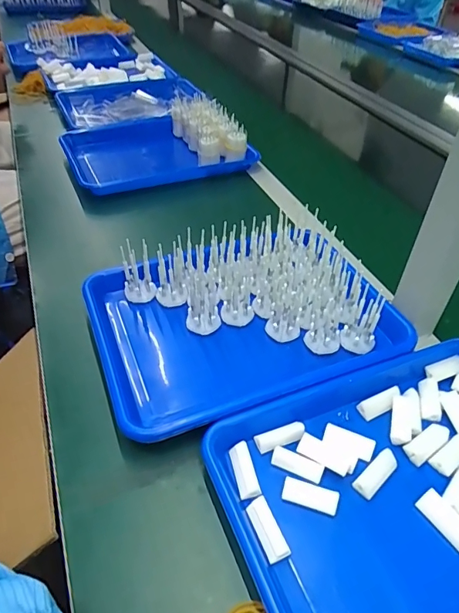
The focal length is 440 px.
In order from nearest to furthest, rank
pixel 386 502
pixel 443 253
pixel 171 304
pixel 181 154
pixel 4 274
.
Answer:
pixel 386 502, pixel 443 253, pixel 171 304, pixel 181 154, pixel 4 274

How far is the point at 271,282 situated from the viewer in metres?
0.541

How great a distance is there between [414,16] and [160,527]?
2.262m

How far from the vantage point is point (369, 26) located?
171.1 centimetres

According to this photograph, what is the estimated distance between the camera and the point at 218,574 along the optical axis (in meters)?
0.337

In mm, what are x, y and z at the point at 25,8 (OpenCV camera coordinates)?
(-807, -1174, 1752)

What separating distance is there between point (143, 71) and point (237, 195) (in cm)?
64.8

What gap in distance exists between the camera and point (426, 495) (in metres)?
0.365

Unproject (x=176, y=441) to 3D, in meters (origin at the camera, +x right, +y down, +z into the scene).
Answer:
(-0.050, 0.126, 0.407)

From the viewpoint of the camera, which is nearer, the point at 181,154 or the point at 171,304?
the point at 171,304

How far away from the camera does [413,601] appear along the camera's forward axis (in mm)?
318

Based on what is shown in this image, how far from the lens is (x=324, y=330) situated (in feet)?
1.576

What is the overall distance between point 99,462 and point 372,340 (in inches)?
12.10

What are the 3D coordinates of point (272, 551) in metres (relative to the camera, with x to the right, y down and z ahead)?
(0.033, 0.189, 0.333)

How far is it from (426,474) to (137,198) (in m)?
0.594

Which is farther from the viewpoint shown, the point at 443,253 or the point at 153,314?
the point at 153,314

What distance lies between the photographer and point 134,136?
925 mm

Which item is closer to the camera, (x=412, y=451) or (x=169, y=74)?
(x=412, y=451)

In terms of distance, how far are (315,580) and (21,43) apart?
65.37 inches

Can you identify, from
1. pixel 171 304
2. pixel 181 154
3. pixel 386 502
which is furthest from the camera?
pixel 181 154

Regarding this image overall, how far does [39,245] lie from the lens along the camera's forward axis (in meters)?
0.709

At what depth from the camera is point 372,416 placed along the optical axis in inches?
17.00

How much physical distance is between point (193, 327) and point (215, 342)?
3.1 cm
